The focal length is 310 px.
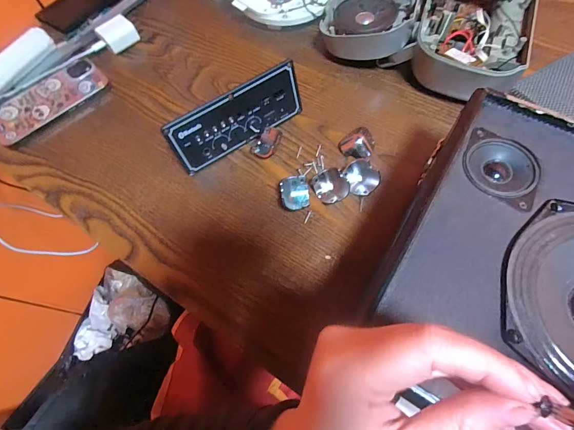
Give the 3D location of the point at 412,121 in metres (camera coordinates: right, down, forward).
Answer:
(0.144, -0.107, 0.360)

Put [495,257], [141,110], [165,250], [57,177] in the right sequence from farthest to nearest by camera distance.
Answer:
[141,110] → [57,177] → [165,250] → [495,257]

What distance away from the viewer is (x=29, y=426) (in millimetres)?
404

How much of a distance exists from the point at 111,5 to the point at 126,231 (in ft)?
1.16

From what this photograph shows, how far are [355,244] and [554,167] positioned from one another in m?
0.16

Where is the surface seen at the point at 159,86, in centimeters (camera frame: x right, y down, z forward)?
(-16.1, -16.1, 39.4)

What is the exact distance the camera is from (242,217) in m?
0.32

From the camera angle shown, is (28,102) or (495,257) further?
(28,102)

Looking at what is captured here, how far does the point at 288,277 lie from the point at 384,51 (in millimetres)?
280

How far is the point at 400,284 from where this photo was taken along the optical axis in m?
0.20

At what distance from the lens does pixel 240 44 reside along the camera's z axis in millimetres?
428

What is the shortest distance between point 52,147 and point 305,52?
0.33 meters

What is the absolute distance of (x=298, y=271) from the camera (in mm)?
296

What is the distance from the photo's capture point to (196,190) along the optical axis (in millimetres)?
338

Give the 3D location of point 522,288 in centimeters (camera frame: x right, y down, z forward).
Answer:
(14.5, 4.5, 19.4)

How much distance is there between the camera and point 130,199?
0.33m

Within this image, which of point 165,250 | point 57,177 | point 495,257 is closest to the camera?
point 495,257

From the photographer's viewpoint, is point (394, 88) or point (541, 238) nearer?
point (541, 238)

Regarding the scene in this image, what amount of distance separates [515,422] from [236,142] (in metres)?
0.31

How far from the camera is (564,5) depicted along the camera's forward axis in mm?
420

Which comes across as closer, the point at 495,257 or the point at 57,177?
the point at 495,257

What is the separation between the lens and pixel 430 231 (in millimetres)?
214

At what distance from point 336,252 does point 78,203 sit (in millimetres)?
272
